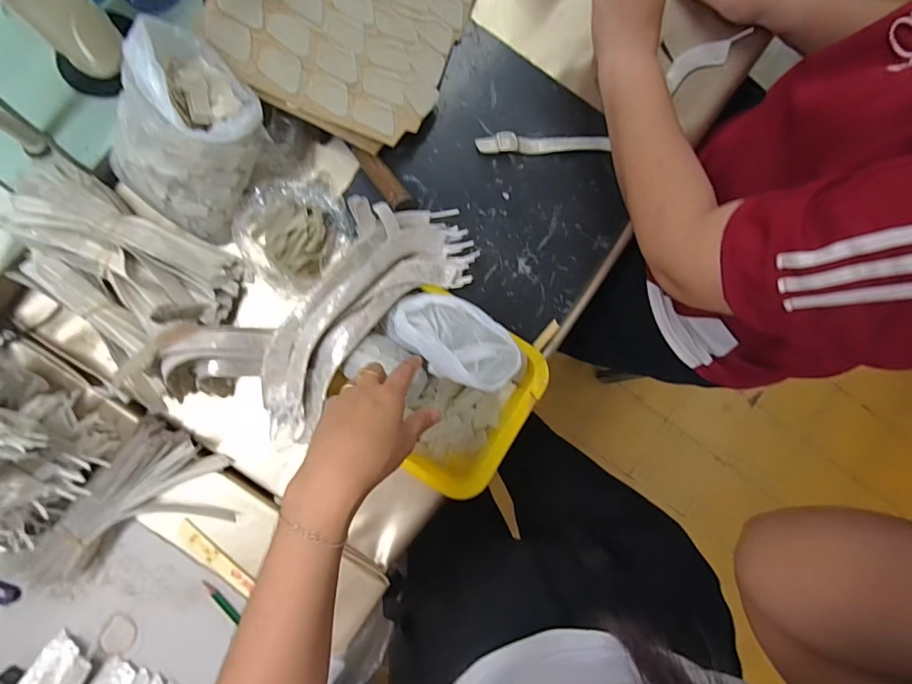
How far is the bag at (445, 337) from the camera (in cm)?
47.8
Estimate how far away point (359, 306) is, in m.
0.475
